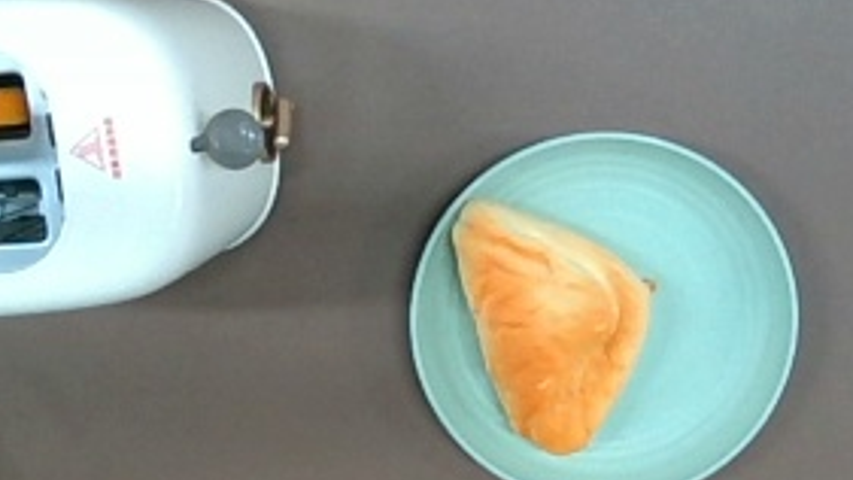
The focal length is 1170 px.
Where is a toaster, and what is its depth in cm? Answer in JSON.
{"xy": [119, 162], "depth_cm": 46.0}
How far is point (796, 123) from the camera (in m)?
0.599
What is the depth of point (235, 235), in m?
0.580
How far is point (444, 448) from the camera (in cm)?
65.2
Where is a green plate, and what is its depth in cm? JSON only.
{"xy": [666, 208], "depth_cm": 60.9}
